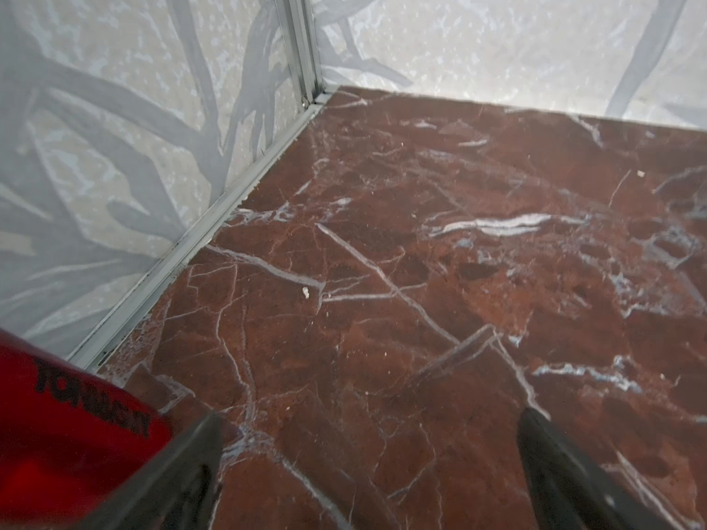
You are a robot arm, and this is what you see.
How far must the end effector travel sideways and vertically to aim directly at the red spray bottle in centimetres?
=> 11.1 to the left and 1.0 down
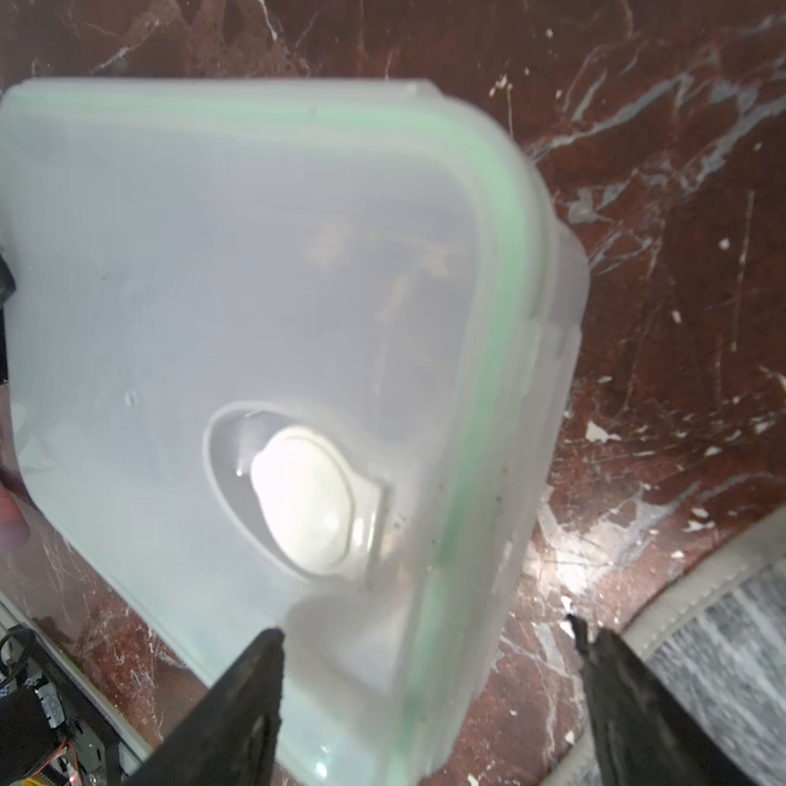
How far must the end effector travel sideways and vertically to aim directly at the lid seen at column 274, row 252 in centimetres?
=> 3.2 to the left and 7.2 up
